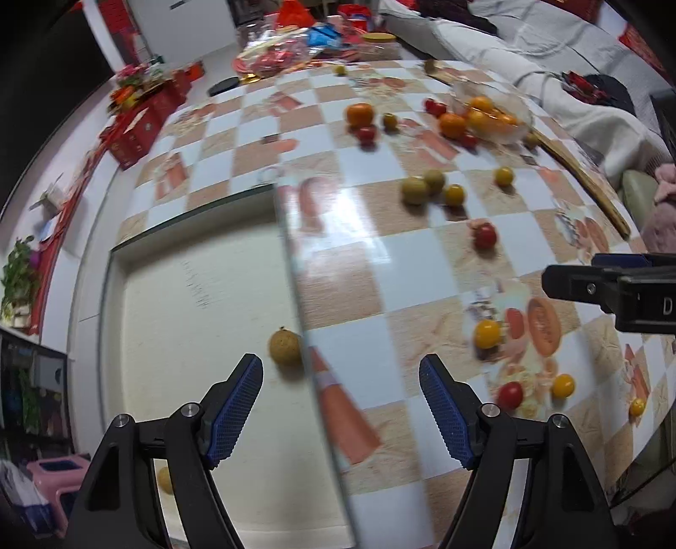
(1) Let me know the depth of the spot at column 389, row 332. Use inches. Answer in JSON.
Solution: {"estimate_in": 7.5}
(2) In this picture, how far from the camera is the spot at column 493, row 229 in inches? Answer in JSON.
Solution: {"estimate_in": 7.7}
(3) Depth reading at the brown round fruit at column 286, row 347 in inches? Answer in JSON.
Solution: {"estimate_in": 6.6}
